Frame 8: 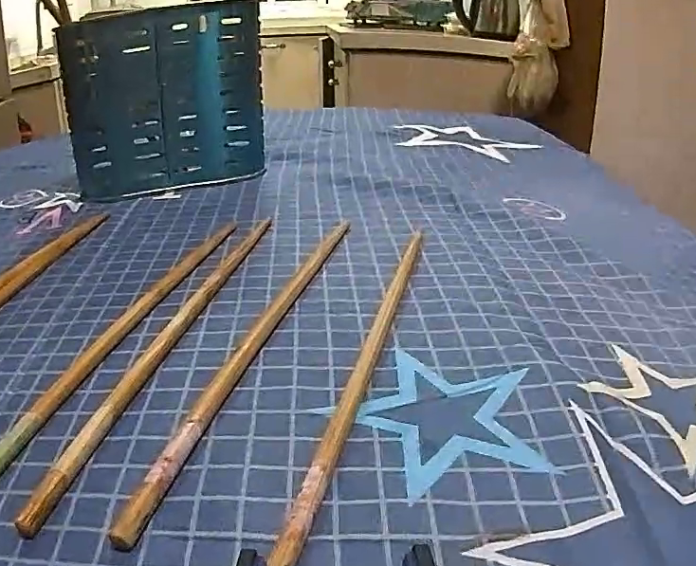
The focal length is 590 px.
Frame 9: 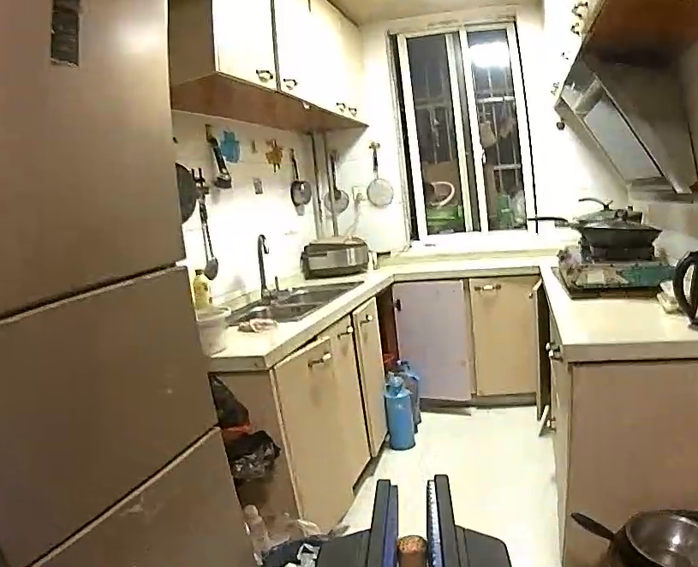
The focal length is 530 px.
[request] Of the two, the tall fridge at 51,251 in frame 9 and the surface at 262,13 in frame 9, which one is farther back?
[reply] the surface at 262,13 in frame 9
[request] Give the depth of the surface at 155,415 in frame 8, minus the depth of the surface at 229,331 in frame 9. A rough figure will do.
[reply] -1643 mm
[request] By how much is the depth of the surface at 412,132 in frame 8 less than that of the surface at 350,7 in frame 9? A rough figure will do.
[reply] 2183 mm
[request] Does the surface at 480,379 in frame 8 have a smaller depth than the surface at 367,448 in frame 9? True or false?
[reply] true
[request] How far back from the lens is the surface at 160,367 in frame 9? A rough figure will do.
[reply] about 931 mm
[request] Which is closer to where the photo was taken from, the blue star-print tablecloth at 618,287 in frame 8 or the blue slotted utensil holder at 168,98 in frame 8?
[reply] the blue star-print tablecloth
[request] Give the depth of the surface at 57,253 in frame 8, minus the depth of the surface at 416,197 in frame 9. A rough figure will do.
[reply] -2962 mm
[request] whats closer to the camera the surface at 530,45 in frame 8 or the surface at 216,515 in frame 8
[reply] the surface at 216,515 in frame 8
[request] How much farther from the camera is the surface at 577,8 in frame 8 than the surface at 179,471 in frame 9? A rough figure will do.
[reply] 299 mm
